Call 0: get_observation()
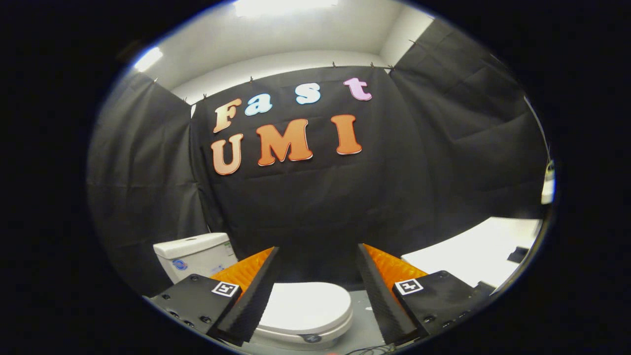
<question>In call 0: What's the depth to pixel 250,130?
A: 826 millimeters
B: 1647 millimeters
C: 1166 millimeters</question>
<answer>C: 1166 millimeters</answer>
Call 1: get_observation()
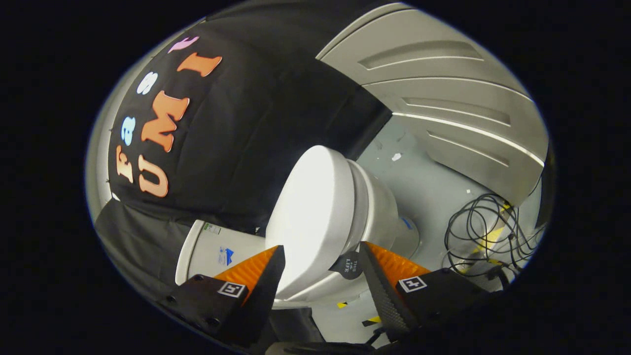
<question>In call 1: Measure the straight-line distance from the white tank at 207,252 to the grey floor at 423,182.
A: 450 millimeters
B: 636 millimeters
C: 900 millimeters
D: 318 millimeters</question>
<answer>C: 900 millimeters</answer>
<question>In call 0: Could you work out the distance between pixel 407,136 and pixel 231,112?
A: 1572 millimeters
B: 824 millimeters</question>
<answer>A: 1572 millimeters</answer>
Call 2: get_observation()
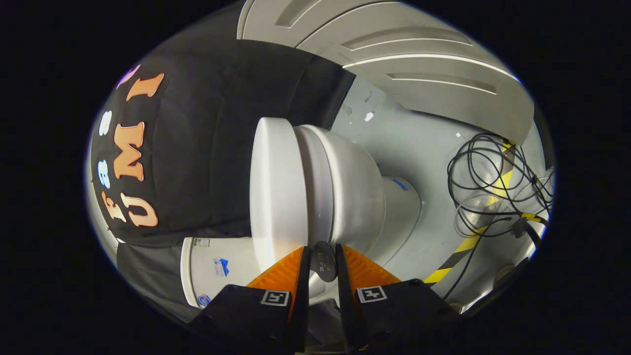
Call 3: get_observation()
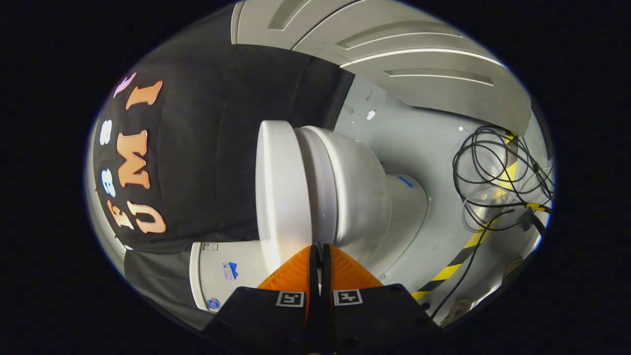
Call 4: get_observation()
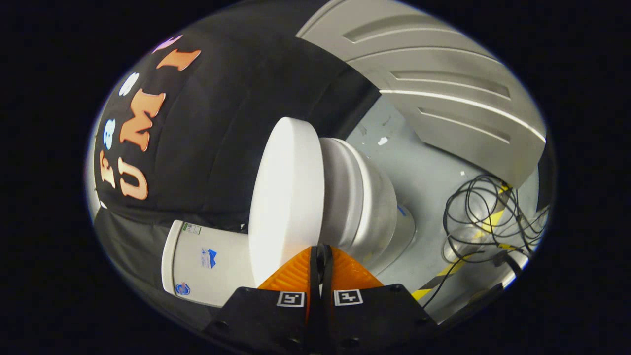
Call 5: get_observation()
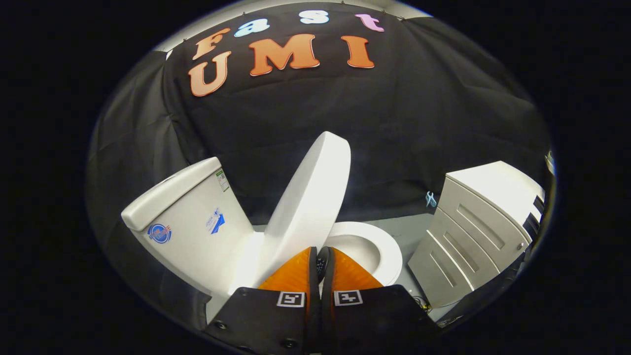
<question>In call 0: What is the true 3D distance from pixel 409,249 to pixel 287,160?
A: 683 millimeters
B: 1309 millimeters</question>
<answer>B: 1309 millimeters</answer>
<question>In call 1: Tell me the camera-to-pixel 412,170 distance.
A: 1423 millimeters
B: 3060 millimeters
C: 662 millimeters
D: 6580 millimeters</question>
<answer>C: 662 millimeters</answer>
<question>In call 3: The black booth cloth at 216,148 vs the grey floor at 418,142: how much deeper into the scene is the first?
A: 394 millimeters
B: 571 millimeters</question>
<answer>A: 394 millimeters</answer>
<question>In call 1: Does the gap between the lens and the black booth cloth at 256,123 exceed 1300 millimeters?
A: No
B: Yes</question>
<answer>A: No</answer>
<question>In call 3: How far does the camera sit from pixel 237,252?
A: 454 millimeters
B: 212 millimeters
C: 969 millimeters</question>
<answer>A: 454 millimeters</answer>
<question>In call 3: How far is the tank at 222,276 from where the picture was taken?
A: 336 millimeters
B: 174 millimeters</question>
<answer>A: 336 millimeters</answer>
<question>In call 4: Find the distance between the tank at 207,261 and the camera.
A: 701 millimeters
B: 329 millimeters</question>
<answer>B: 329 millimeters</answer>
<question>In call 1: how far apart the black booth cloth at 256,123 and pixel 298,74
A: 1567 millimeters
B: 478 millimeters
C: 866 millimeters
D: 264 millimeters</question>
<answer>B: 478 millimeters</answer>
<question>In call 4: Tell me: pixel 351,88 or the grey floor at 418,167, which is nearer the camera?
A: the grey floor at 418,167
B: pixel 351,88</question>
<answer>A: the grey floor at 418,167</answer>
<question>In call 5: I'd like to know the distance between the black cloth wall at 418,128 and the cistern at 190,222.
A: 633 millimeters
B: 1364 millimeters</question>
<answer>B: 1364 millimeters</answer>
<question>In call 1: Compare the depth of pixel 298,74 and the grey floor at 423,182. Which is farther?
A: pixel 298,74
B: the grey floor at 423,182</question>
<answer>A: pixel 298,74</answer>
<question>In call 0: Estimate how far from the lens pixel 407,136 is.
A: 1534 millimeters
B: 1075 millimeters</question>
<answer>B: 1075 millimeters</answer>
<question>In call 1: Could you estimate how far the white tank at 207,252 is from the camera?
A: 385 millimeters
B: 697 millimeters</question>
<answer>A: 385 millimeters</answer>
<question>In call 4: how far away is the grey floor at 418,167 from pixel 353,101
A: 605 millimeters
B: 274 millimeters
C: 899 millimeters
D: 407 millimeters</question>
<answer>C: 899 millimeters</answer>
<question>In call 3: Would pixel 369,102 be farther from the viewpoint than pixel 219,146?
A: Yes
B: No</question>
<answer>B: No</answer>
